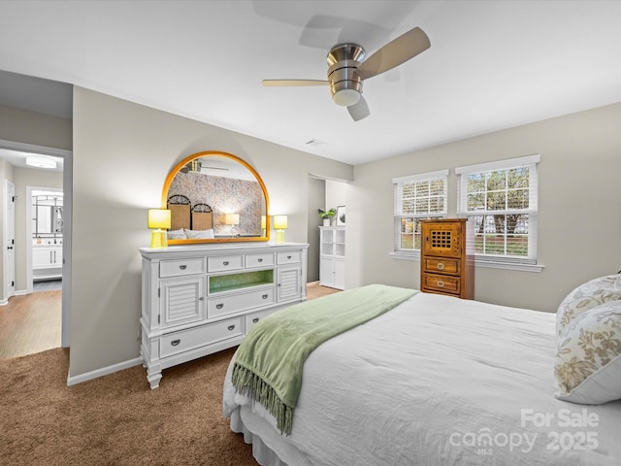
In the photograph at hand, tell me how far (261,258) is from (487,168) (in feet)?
10.3

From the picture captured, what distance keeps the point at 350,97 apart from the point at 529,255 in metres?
3.02

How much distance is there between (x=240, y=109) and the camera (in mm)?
2764

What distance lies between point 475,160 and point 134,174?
13.5 feet

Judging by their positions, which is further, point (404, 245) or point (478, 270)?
point (404, 245)

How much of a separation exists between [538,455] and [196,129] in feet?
11.5

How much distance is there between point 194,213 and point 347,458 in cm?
268

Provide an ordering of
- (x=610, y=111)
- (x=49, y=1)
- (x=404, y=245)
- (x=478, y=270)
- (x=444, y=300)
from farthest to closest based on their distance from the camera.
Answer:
(x=404, y=245) > (x=478, y=270) > (x=610, y=111) > (x=444, y=300) > (x=49, y=1)

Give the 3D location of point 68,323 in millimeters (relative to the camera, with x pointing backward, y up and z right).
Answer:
(-2969, -1026, -2738)

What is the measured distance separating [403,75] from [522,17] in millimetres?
779

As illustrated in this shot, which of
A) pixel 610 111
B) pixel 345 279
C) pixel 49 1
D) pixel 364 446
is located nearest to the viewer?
pixel 364 446

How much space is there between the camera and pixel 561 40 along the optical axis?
1.75m

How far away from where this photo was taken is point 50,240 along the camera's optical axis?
249 inches

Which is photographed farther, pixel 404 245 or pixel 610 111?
pixel 404 245

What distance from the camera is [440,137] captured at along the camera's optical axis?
11.7 ft

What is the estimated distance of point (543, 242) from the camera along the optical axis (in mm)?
3066

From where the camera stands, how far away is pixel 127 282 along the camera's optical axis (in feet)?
8.48

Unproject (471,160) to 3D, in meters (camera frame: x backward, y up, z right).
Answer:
(-3.59, 0.99, 2.20)

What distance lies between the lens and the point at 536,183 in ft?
10.3

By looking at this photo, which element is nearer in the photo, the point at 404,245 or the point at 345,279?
the point at 404,245

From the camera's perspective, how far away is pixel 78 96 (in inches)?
91.0

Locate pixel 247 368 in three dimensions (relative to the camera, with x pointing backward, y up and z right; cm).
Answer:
(-150, -77, -36)

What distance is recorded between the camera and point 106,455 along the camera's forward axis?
1.56m
